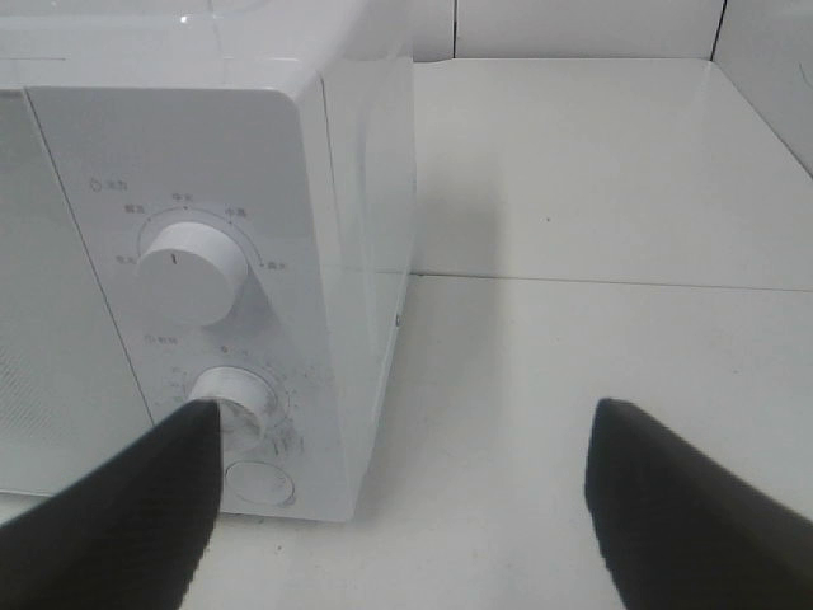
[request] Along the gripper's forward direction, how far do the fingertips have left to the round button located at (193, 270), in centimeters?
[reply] That'd be 11.6cm.
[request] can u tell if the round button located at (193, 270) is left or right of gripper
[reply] Left, judging by the image.
